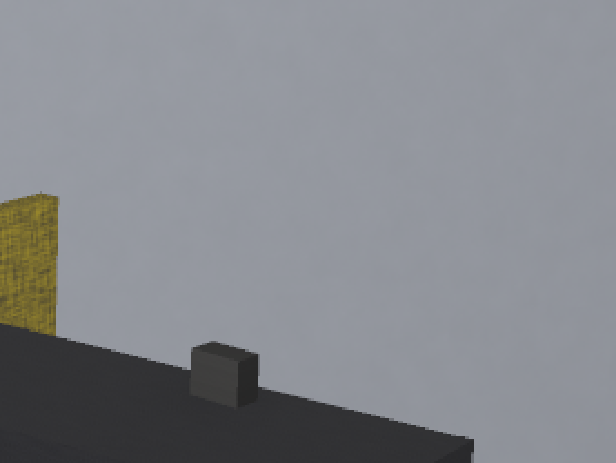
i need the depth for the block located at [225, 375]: about 1.47 meters
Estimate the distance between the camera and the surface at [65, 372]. about 1.52 meters
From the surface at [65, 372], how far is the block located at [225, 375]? about 0.11 meters
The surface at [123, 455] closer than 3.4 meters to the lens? yes
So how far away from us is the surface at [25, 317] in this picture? about 2.11 meters
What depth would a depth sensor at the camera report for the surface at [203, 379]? about 1.48 meters
